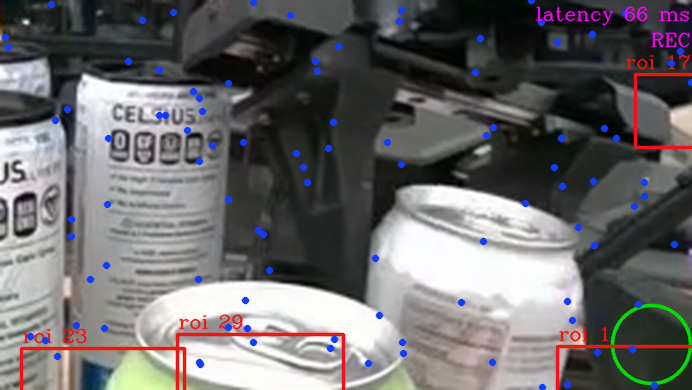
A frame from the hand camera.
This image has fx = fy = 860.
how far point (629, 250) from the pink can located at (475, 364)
537 mm
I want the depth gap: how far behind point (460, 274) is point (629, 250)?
506 mm
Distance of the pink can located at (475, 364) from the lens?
254 mm
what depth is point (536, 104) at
326 mm
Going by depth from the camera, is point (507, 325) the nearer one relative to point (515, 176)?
yes
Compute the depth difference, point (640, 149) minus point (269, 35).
59 mm
